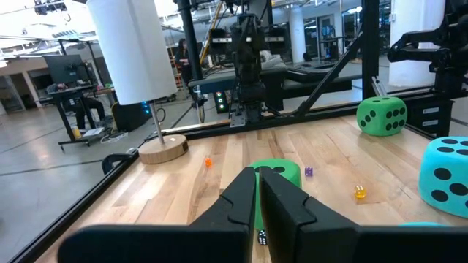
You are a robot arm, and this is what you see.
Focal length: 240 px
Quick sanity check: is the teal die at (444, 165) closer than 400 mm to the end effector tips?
yep

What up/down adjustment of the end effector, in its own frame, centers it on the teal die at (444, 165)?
down: 81 mm

